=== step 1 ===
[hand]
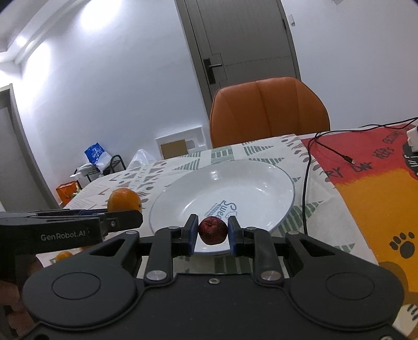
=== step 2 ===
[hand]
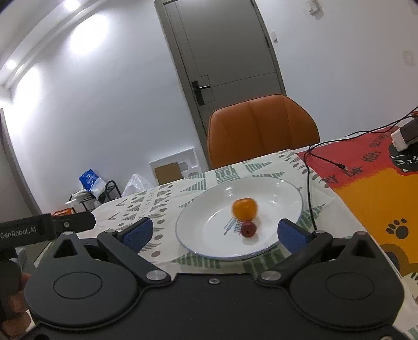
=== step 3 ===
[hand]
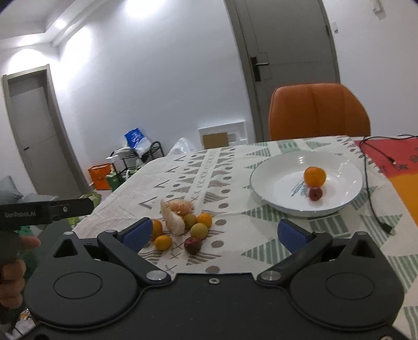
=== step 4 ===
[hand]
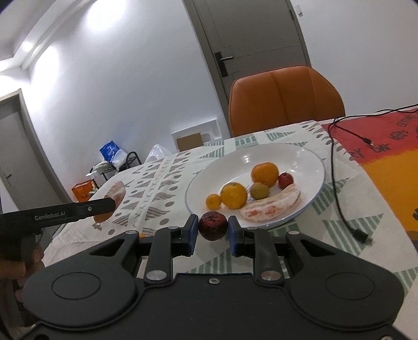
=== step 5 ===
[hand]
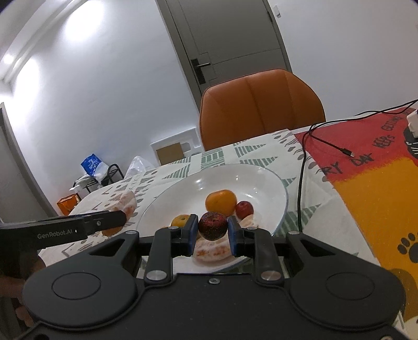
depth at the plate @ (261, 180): 0.3 metres
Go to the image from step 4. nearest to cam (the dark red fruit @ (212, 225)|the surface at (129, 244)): the surface at (129, 244)
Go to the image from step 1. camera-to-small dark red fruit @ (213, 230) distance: 0.1 metres
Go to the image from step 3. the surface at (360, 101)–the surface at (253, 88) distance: 0.9 metres
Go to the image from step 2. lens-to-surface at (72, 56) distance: 1.4 metres
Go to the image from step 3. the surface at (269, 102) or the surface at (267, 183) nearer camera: the surface at (267, 183)
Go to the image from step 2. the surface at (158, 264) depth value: 0.3 metres
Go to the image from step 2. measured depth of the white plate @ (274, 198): 0.3 metres
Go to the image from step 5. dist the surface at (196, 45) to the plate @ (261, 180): 1.6 metres
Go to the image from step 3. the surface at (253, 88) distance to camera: 1.6 metres
